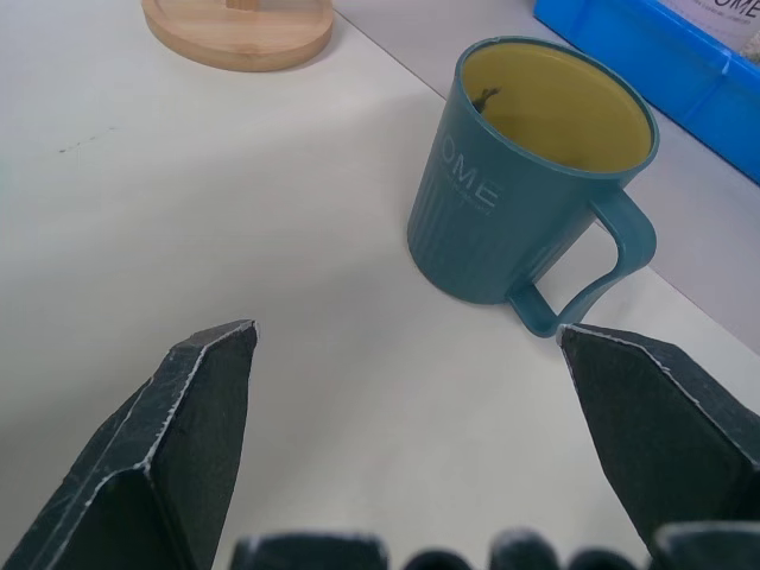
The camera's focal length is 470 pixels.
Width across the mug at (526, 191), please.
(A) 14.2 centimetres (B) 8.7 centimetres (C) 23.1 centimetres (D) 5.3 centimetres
(B)
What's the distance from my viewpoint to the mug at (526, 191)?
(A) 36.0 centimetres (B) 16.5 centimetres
(B)
